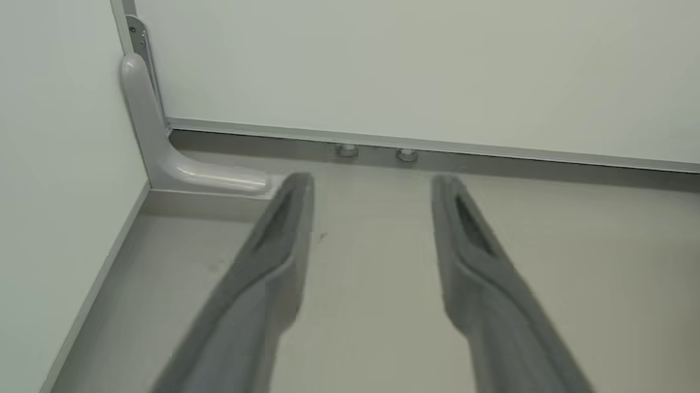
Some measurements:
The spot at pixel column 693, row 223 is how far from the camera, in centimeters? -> About 74.8 cm.
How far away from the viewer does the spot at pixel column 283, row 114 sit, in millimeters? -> Roughly 686 mm from the viewpoint.
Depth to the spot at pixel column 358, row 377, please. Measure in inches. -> I'd estimate 21.1 in.
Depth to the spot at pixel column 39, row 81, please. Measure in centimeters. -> Maybe 36.1 cm.
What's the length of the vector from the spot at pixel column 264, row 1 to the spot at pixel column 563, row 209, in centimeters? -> Just about 54.8 cm.
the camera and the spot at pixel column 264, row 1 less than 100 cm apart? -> yes
